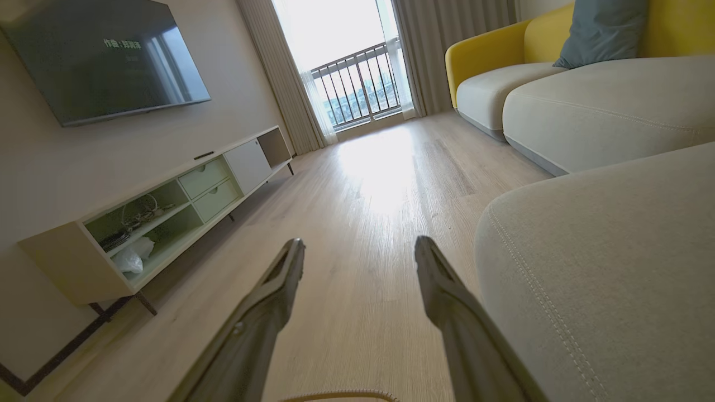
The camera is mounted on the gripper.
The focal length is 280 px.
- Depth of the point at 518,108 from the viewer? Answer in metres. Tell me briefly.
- The point at 518,108 is at a depth of 1.25 m.
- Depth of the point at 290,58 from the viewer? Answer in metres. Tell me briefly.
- The point at 290,58 is at a depth of 3.09 m.
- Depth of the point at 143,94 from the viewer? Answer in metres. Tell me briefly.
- The point at 143,94 is at a depth of 1.62 m.
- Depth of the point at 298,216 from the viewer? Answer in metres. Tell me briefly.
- The point at 298,216 is at a depth of 1.64 m.
